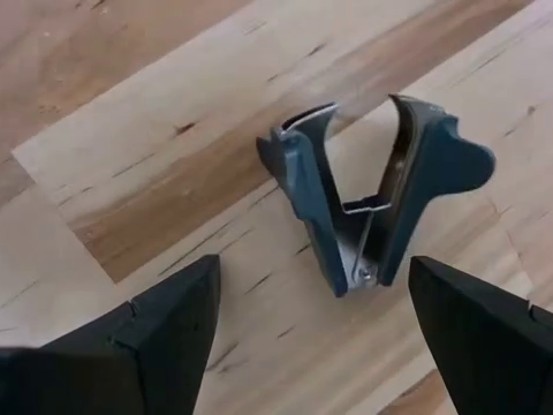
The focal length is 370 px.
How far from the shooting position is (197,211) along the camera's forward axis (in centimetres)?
10.7

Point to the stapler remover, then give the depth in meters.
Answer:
(408, 185), 0.096 meters

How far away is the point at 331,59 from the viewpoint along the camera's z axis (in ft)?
0.357

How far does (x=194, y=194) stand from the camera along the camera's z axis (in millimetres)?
106

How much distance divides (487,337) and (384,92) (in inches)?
2.94

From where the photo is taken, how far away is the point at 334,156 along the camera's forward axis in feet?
0.371

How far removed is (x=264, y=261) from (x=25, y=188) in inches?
2.64

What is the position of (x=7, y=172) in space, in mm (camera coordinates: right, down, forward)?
(-69, -9, 96)

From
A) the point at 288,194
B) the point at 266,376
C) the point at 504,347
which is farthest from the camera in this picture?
the point at 266,376

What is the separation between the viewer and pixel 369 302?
12.2cm

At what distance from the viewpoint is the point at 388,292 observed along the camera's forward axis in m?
0.123

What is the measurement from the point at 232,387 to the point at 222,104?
0.282ft

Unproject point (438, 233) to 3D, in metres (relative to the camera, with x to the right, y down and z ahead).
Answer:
(0.054, 0.009, 0.124)

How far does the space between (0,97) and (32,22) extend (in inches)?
0.80

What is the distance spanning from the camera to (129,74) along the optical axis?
98 millimetres

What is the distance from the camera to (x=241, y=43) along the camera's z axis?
0.338 feet

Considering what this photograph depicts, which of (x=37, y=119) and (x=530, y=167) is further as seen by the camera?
(x=530, y=167)

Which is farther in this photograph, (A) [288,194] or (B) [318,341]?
(B) [318,341]
